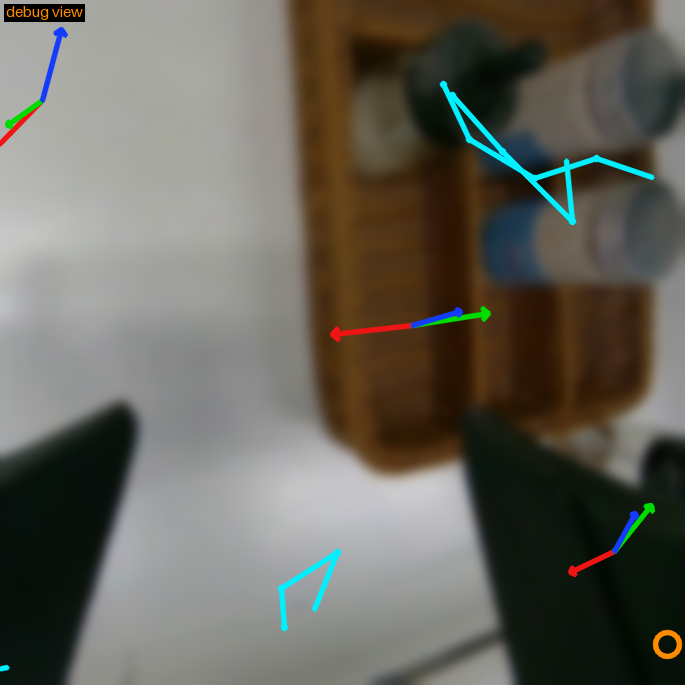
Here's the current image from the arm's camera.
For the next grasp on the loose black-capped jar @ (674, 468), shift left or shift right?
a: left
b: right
b

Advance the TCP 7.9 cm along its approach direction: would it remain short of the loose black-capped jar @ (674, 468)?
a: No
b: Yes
b

